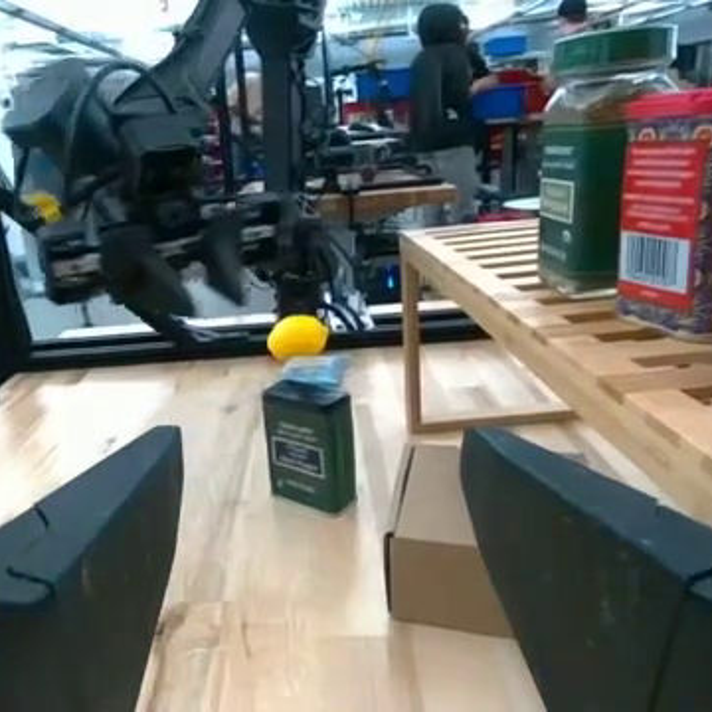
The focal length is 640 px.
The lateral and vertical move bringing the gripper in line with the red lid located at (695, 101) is 12.5 cm right and 6.1 cm up.
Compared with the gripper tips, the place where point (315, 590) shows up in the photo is lower.
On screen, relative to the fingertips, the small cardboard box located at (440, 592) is lower.
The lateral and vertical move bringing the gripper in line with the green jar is 12.4 cm right and 7.7 cm up.
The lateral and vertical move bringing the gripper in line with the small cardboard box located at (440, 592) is 7.7 cm right and 16.9 cm down.
